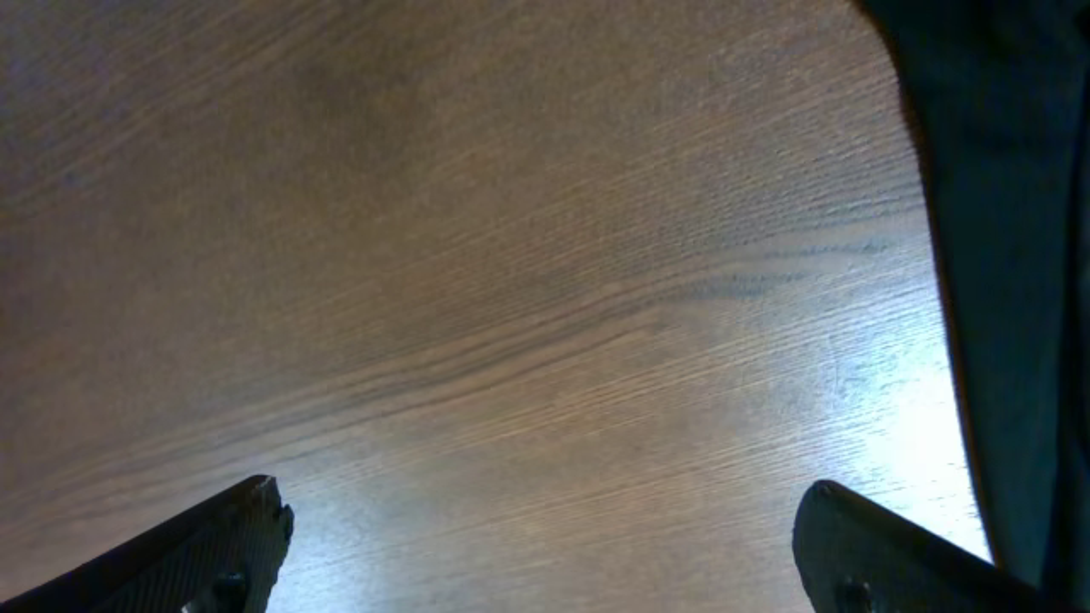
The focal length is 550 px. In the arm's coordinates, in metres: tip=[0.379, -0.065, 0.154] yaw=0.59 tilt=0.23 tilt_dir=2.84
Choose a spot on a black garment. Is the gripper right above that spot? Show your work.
Black garment: pixel (993, 57)
Spot straight below the gripper: (594, 293)
Offset right in the image ≈ 0.141 m
Offset up in the image ≈ 0.096 m
Image right, in the arm's axes = (cos(yaw), sin(yaw)) = (cos(0.59), sin(0.59)) = (0.831, 0.556)
Image up, in the arm's axes = (-sin(yaw), cos(yaw)) = (-0.556, 0.831)
Move = offset right · image right + offset up · image up = 0.141 · (0.831, 0.556) + 0.096 · (-0.556, 0.831) = (0.064, 0.158) m
New position = tip + move = (0.379, -0.065) + (0.064, 0.158) = (0.443, 0.093) m
Length of the move = √(0.064² + 0.158²) = 0.170 m
Lined up (within 0.02 m)? 0.170 ≥ 0.02, so no
